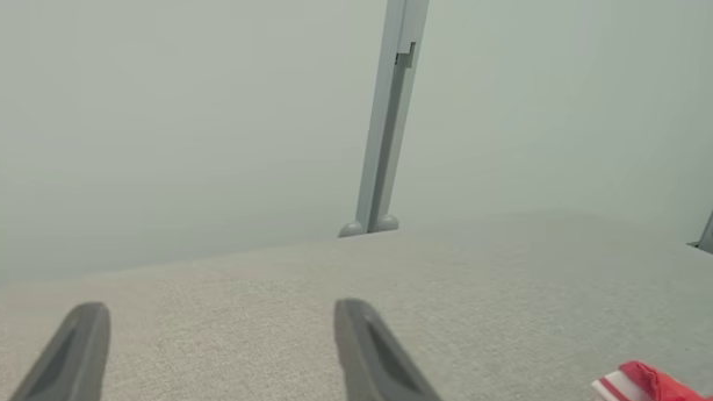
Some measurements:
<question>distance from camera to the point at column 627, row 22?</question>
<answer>I'd estimate 108.8 centimeters.</answer>
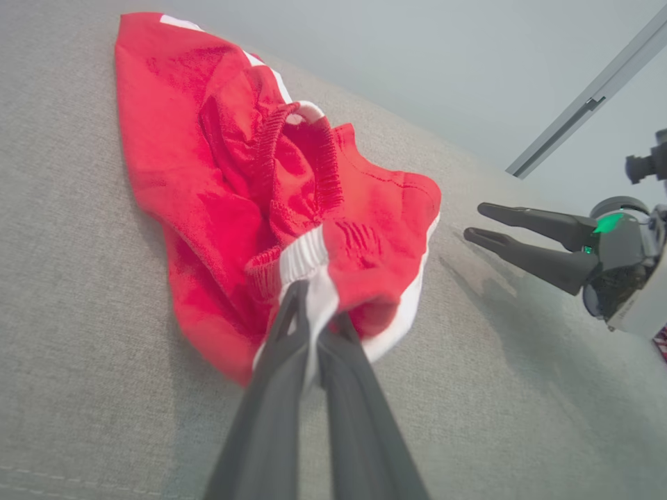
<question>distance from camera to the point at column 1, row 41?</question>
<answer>I'd estimate 22.3 centimeters.</answer>
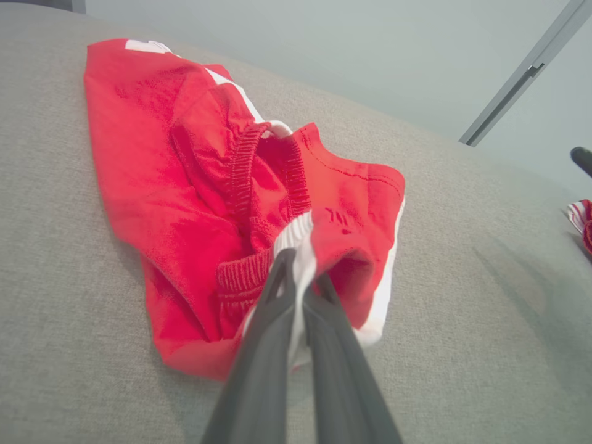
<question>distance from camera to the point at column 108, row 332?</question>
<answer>I'd estimate 15.1 centimeters.</answer>
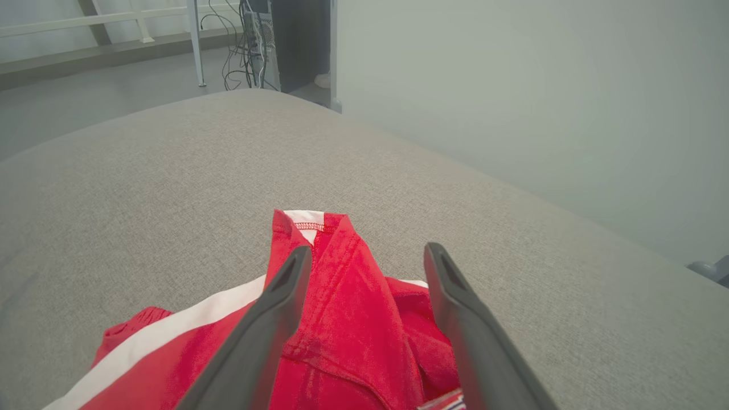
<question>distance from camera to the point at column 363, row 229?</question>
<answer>I'd estimate 26.4 centimeters.</answer>
